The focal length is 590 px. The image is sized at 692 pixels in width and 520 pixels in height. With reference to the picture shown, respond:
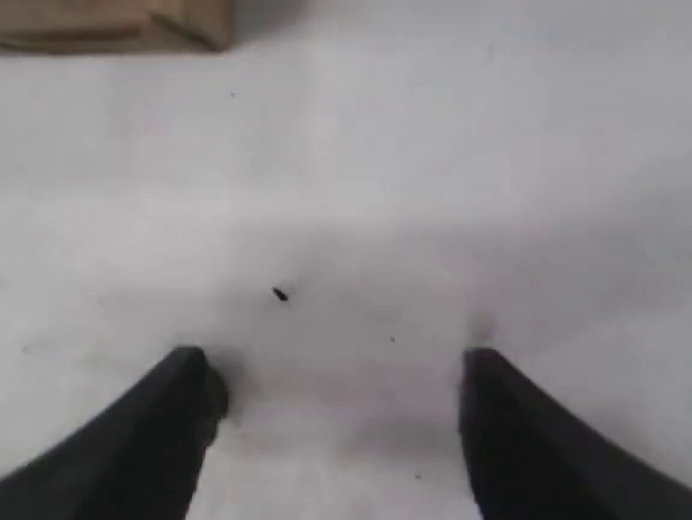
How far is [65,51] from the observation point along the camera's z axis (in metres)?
0.123

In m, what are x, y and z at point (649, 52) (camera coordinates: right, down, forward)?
(0.063, -0.043, 0.122)

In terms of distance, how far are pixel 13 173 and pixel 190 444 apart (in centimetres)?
7.6

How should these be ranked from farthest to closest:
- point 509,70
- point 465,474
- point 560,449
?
point 465,474, point 509,70, point 560,449

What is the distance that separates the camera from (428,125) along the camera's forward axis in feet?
0.418

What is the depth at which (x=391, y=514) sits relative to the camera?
0.488ft

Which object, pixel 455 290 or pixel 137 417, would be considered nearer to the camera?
pixel 137 417

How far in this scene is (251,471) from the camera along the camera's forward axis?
0.486 ft

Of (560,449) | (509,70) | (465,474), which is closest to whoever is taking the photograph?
(560,449)

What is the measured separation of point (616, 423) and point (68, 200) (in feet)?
0.447

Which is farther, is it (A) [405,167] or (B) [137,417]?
(A) [405,167]

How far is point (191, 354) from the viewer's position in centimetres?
11.0

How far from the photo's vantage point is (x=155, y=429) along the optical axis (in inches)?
3.51

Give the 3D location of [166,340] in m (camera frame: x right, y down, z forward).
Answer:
(-0.043, 0.019, 0.142)

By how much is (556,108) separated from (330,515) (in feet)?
0.358

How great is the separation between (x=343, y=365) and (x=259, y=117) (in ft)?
0.198

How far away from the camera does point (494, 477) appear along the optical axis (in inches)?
4.05

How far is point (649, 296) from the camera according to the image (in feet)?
0.439

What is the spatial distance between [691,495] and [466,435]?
0.049 m

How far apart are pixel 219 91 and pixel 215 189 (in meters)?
0.022

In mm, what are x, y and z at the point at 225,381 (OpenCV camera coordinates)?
(-29, 29, 143)

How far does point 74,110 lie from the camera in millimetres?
130

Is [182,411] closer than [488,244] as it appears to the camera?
Yes
